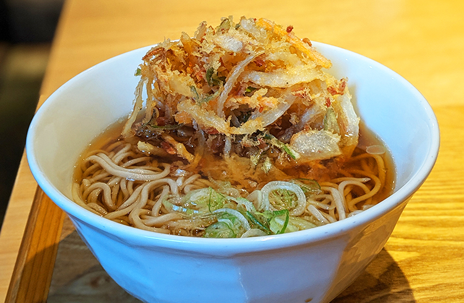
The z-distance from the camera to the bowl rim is 26 centimeters.
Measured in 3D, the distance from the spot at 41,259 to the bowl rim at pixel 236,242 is 16 centimeters.
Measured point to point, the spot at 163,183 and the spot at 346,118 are 12 centimeters apart.
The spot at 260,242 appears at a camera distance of 26 centimeters.
